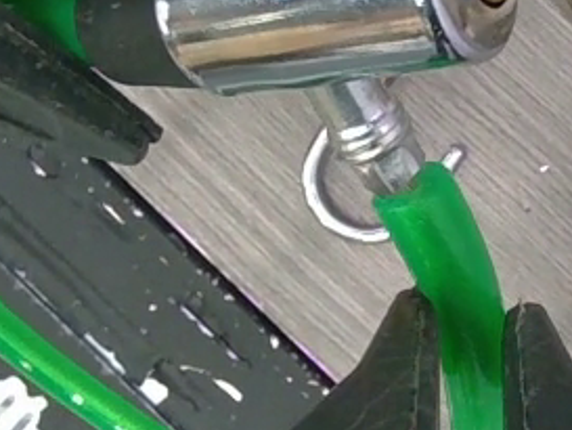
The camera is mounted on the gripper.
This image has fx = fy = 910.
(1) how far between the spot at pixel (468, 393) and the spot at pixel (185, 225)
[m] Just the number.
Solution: 0.319
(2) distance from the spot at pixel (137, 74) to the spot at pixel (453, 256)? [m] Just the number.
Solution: 0.049
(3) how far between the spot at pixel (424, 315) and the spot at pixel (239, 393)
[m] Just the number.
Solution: 0.290
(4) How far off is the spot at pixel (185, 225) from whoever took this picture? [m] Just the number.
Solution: 0.410
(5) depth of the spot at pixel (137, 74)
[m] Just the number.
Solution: 0.126
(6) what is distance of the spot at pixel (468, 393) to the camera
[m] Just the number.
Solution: 0.097
